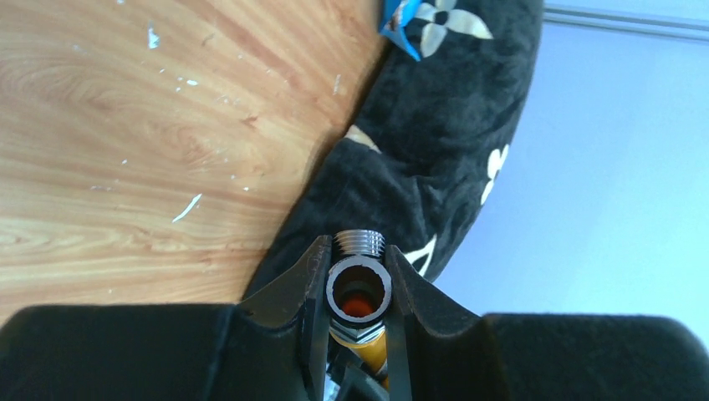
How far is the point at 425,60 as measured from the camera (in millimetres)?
520

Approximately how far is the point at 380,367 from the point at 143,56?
26.5cm

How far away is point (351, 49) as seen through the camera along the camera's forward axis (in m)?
0.469

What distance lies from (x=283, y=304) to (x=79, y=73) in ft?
0.727

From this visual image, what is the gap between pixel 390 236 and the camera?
45.5 cm

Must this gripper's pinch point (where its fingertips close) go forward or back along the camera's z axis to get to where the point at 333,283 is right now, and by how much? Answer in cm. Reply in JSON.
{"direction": "back", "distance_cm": 3.0}

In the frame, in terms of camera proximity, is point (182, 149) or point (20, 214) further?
point (182, 149)

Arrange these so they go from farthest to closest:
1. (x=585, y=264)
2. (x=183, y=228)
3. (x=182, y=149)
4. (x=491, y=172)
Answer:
(x=585, y=264) → (x=491, y=172) → (x=183, y=228) → (x=182, y=149)

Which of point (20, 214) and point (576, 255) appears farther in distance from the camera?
point (576, 255)

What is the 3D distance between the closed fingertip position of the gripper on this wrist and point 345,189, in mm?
316

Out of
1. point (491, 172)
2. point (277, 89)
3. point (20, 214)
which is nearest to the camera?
point (20, 214)

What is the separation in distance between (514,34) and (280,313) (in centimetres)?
59.1

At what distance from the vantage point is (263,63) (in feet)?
1.118

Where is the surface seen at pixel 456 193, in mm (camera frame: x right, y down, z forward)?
(134, -15, 508)

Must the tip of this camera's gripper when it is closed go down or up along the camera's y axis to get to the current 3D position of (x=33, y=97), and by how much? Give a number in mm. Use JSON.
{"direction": "up", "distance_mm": 77}

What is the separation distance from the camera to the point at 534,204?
0.774 meters

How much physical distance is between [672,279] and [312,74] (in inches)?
29.88

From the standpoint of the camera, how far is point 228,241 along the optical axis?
0.379 metres

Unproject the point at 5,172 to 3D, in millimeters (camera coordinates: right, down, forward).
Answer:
(-195, -17, 196)

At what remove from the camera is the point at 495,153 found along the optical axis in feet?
1.827

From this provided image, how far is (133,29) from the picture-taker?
0.754 feet

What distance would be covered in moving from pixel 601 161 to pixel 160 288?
31.95 inches

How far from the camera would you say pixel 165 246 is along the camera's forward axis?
30.8 centimetres

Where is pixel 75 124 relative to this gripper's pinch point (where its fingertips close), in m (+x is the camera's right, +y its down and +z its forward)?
(-0.174, -0.068, 0.069)

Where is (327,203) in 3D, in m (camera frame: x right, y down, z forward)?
(-0.043, -0.001, 0.462)

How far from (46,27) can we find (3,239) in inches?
4.78

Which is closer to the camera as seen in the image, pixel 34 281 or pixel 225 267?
pixel 34 281
